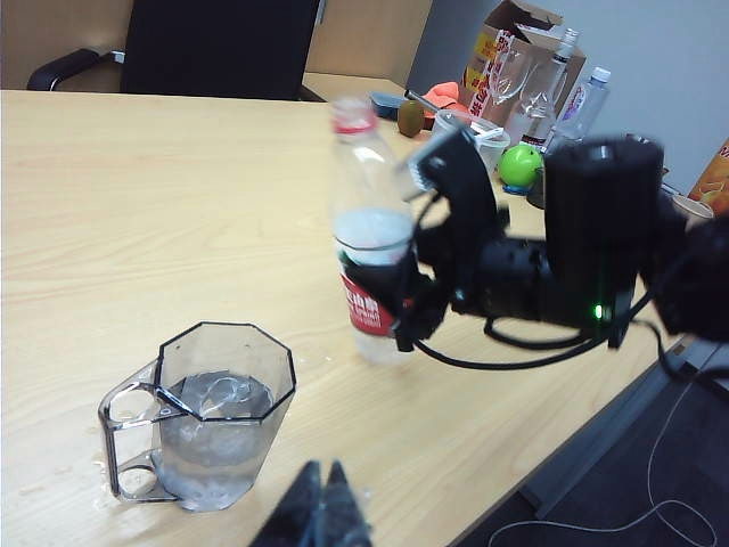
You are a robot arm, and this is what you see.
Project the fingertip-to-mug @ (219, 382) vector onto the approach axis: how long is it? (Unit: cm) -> 19.8 cm.
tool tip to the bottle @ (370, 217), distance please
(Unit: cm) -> 29.0 cm.
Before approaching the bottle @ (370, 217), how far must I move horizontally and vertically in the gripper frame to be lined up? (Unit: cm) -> Right 0.4 cm; down 6.5 cm.
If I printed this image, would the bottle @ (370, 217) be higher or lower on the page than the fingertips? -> Higher.
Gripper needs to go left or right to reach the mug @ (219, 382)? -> Left.
